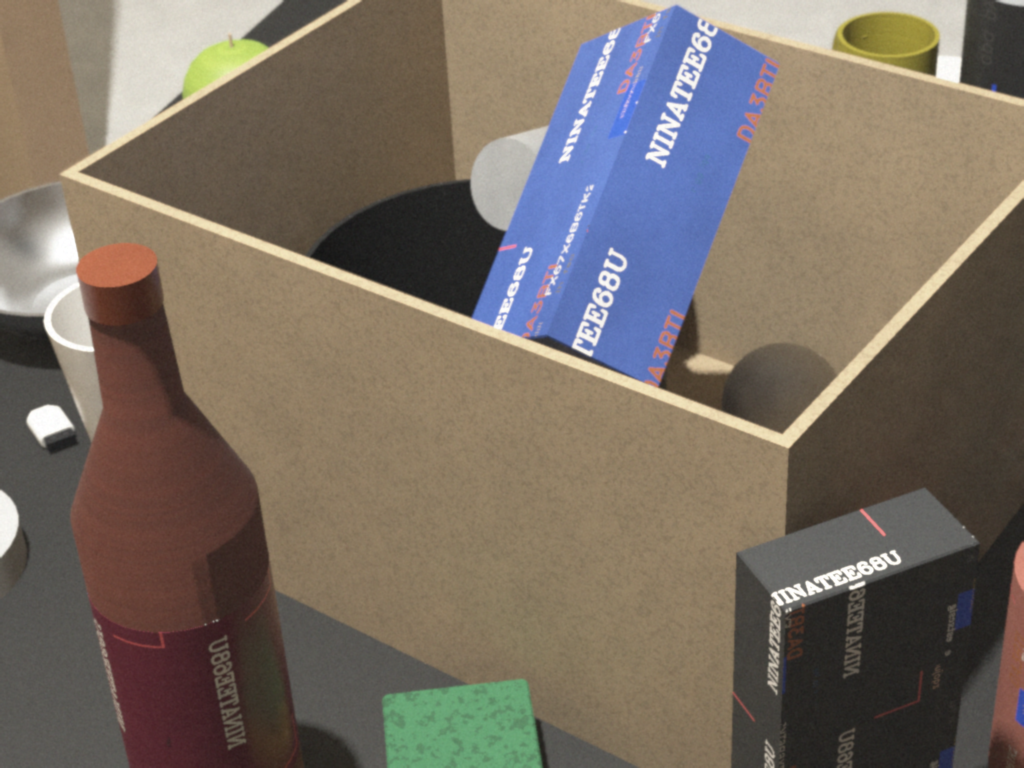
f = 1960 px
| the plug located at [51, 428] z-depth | 1132 mm |
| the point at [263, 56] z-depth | 1036 mm |
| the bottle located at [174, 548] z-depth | 764 mm |
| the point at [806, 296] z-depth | 1098 mm |
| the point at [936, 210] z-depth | 1016 mm |
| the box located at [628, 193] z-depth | 871 mm |
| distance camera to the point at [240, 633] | 802 mm |
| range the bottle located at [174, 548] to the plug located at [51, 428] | 393 mm |
